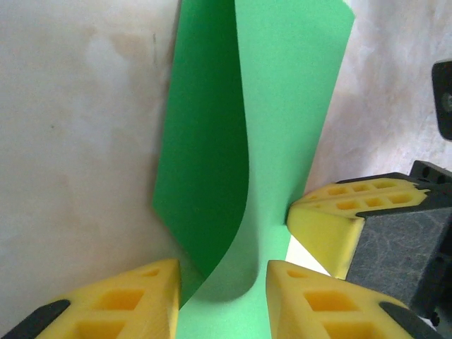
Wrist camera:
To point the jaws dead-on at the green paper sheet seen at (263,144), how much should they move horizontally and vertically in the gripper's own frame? right by 1.7cm / up by 2.9cm
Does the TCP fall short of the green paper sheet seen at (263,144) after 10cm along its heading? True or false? false
